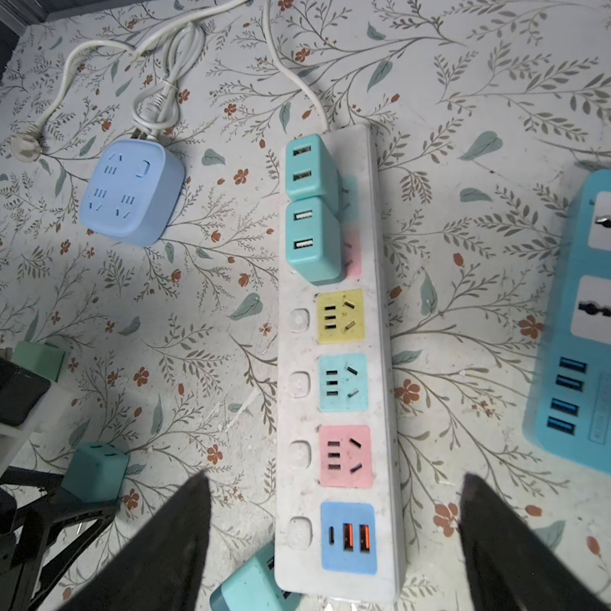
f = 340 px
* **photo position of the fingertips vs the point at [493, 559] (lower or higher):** Higher.
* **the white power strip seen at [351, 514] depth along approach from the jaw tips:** 7 cm.
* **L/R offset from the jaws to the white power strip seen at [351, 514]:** 1 cm to the right.
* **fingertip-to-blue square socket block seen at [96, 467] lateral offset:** 20 cm to the left.
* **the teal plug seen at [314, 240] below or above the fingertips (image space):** Above.
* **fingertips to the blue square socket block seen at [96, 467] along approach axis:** 14 cm.
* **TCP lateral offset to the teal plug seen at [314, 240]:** 1 cm to the left.
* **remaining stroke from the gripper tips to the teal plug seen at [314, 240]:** 14 cm.
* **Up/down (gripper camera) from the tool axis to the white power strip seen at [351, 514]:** Down.
